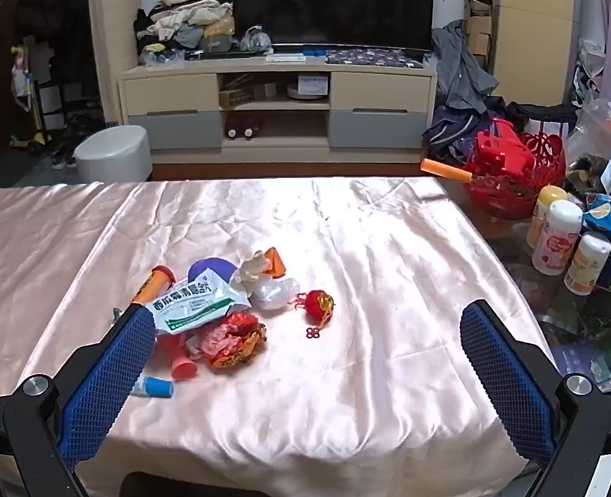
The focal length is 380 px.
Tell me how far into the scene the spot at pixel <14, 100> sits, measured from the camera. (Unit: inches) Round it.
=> 70 in.
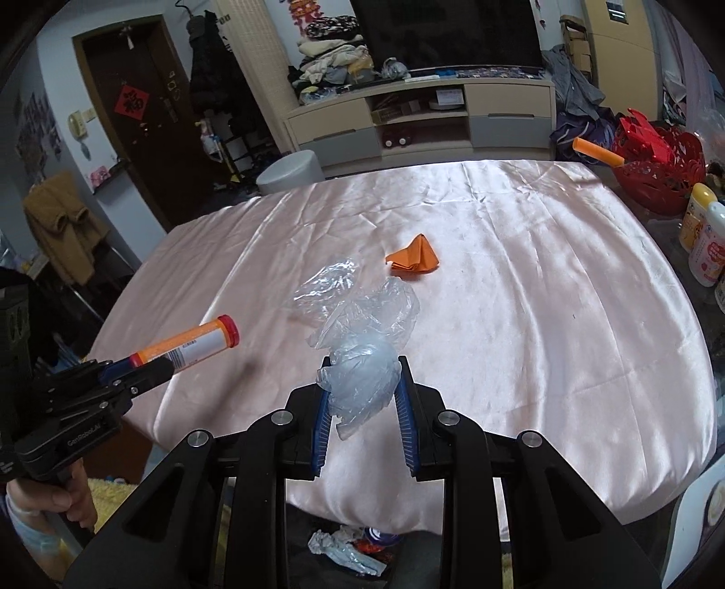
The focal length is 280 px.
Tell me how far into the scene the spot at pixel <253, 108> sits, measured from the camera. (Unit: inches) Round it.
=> 60 in.
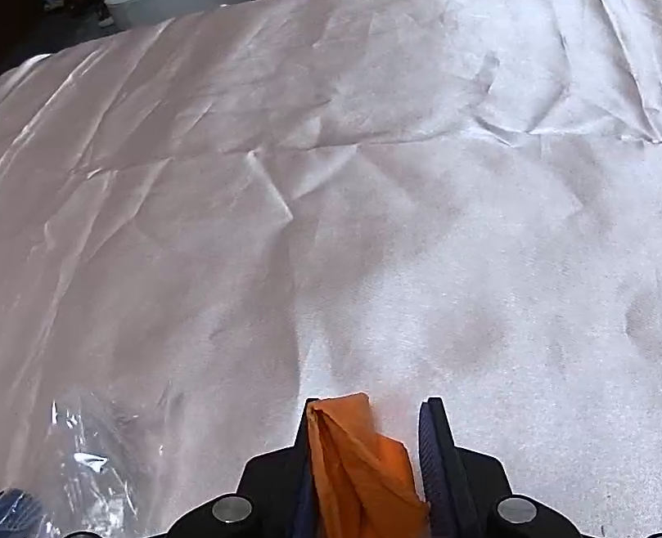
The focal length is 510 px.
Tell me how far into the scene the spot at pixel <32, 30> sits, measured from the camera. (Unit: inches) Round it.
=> 72 in.
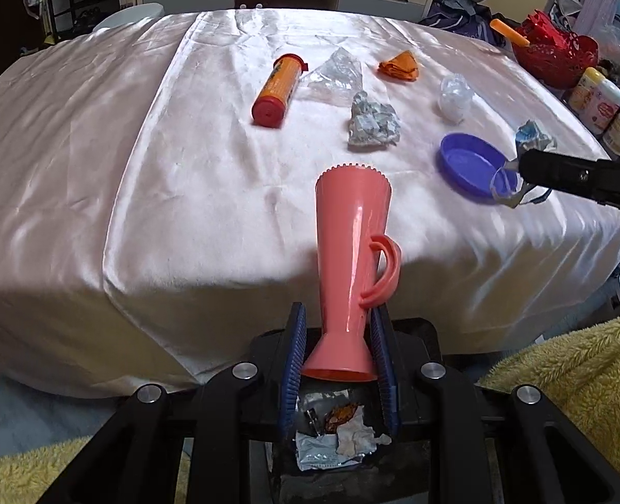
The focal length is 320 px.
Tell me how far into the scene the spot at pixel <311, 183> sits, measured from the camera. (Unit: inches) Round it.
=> 9 in.
